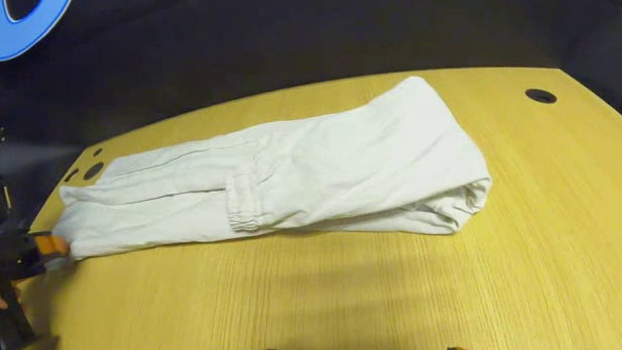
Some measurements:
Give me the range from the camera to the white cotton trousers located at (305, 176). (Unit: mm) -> 328
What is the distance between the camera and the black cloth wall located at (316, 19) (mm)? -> 473
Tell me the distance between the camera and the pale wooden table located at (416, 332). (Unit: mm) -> 213
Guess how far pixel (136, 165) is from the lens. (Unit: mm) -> 527
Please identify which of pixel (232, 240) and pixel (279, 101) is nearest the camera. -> pixel (232, 240)
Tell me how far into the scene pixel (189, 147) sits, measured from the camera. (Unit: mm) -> 512
